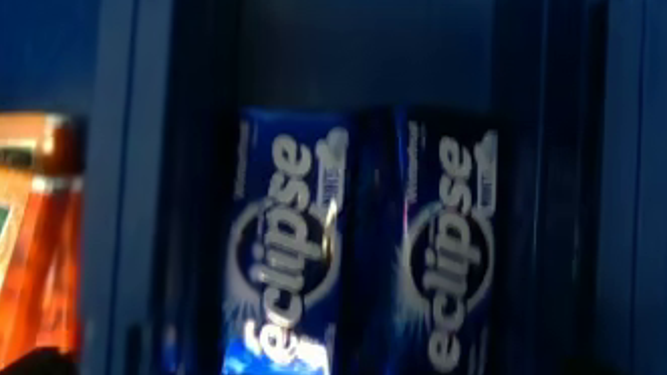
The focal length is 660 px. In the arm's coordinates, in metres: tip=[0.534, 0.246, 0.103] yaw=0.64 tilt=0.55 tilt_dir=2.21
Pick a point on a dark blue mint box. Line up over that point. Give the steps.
Dark blue mint box: at (283, 255)
Going straight down, the gripper lands at: (325, 279)
Gap right in the image: about -0.012 m
Gap up in the image: about 0.006 m
Image right, in the arm's axes = (cos(yaw), sin(yaw)) = (cos(0.64), sin(0.64)) = (0.802, 0.597)
Image up, in the arm's axes = (-sin(yaw), cos(yaw)) = (-0.597, 0.802)
Move = gap right * image right + gap up * image up = -0.012 * (0.802, 0.597) + 0.006 * (-0.597, 0.802) = (-0.013, -0.002) m
Target = tip + move = (0.534, 0.246) + (-0.013, -0.002) = (0.521, 0.244) m
Length of the move = sqrt((-0.013)^2 + (-0.002)^2) = 0.013 m
Lined up already (within 0.02 m)? 0.013 < 0.02, so yes
